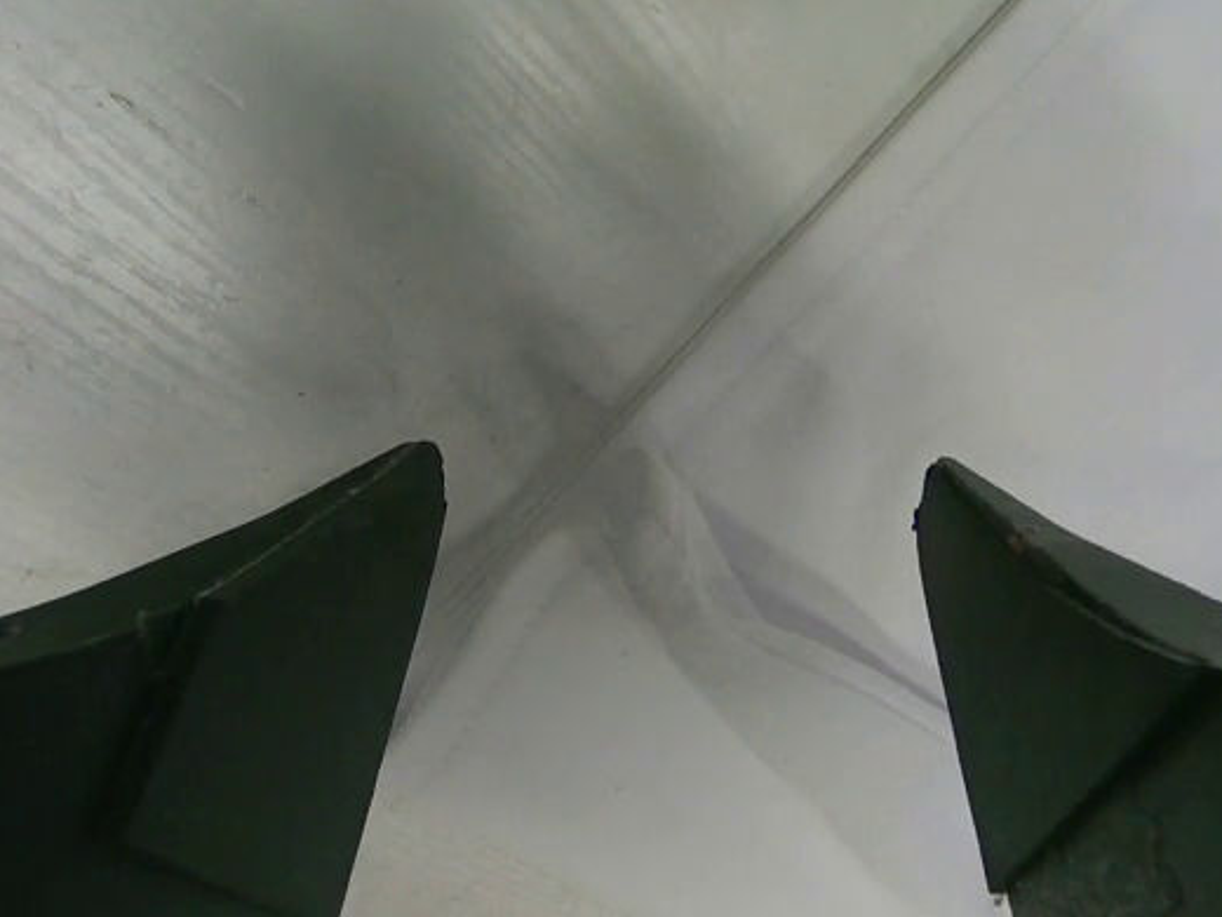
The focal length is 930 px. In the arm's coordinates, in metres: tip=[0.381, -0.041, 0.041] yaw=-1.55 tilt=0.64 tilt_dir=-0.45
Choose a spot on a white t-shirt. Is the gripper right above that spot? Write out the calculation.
White t-shirt: pixel (1136, 215)
Spot straight below the gripper: (636, 411)
Error right in the picture ≈ 0.107 m
Error up in the picture ≈ 0.032 m
Picture right, in the arm's axes = (cos(yaw), sin(yaw)) = (cos(-1.55), sin(-1.55)) = (0.021, -1.000)
Picture up, in the arm's axes = (-sin(yaw), cos(yaw)) = (1.000, 0.021)
Move = error right × picture right + error up × picture up = 0.107 × (0.021, -1.000) + 0.032 × (1.000, 0.021) = (0.034, -0.106) m
New position = tip + move = (0.381, -0.041) + (0.034, -0.106) = (0.415, -0.147) m
Distance to move = √(0.034² + (-0.106)²) = 0.111 m
Lined up (within 0.02 m)? 0.111 ≥ 0.02, so no
